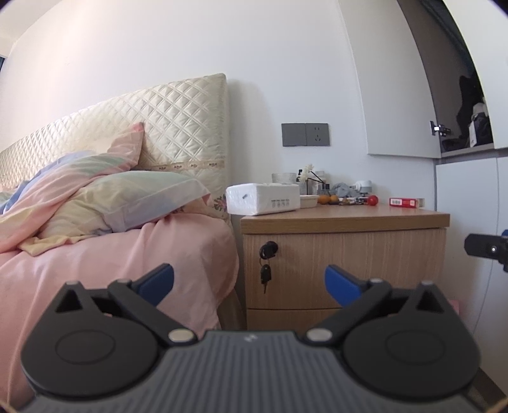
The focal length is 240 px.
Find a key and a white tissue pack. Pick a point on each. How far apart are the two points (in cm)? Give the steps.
Key: at (265, 273), depth ≈ 36.0 cm
White tissue pack: at (264, 199), depth ≈ 41.9 cm
Offset across the image ≈ 12.0 cm
Depth offset = 41.9 - 36.0 = 5.9 cm
Distance = √(offset across the image² + depth offset²) = √(12.0² + 5.9²) = 13.4 cm
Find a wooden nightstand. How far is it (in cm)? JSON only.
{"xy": [343, 219], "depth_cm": 35.4}
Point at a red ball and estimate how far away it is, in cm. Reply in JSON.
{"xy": [372, 199], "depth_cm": 56.0}
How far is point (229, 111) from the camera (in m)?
0.800
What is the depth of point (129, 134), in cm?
66.6
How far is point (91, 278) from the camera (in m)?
0.188
